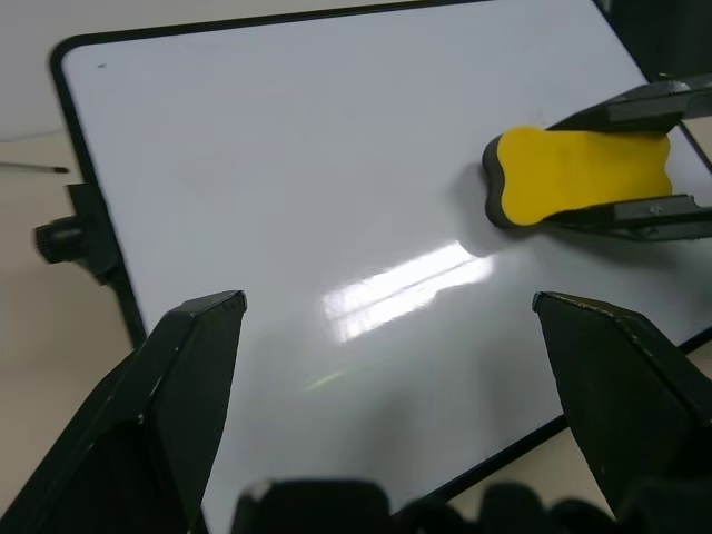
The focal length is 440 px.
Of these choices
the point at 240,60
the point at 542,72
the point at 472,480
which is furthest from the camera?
the point at 542,72

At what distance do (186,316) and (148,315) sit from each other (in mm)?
71

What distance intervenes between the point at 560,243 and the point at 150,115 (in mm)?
173

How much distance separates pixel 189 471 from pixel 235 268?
3.38 inches

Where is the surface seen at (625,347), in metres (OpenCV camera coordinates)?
(0.045, 0.013, 0.071)

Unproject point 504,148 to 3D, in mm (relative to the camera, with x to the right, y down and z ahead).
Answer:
(57, -47, 167)

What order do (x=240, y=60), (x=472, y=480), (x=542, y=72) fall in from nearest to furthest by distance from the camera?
(x=472, y=480), (x=240, y=60), (x=542, y=72)

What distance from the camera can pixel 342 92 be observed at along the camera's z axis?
0.183 m

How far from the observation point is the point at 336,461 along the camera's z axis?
0.136m

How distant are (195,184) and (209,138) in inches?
0.77

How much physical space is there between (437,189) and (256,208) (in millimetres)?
74

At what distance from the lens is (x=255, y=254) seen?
0.496 ft

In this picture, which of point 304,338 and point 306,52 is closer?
point 304,338

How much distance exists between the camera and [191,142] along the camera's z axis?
15.8 centimetres

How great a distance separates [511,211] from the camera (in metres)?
0.168

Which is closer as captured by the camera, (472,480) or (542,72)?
(472,480)

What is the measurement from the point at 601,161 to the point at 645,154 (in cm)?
2.2

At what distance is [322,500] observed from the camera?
4.9 centimetres

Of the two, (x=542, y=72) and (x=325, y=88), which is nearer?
(x=325, y=88)

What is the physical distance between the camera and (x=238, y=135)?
0.538 ft

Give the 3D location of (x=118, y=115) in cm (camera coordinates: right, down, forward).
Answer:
(-8.5, -5.6, 15.5)

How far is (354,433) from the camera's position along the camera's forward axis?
0.141 meters

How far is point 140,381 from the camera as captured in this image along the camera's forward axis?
6.3 centimetres
